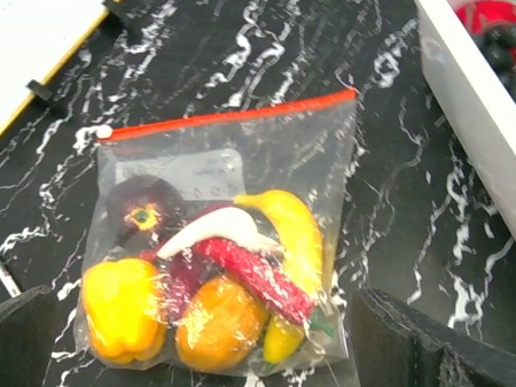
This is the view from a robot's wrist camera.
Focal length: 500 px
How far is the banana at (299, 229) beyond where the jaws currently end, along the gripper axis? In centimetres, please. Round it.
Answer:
Roughly 19 cm.
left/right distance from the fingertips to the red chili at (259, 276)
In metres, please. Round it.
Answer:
Right: 0.03 m.
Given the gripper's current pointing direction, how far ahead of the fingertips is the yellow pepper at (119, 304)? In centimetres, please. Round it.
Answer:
Roughly 13 cm.
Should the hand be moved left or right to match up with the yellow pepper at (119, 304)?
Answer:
Left.
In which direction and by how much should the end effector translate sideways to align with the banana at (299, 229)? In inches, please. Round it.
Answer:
Right: 3 in.
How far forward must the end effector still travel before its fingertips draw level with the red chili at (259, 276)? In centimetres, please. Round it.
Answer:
Roughly 13 cm.
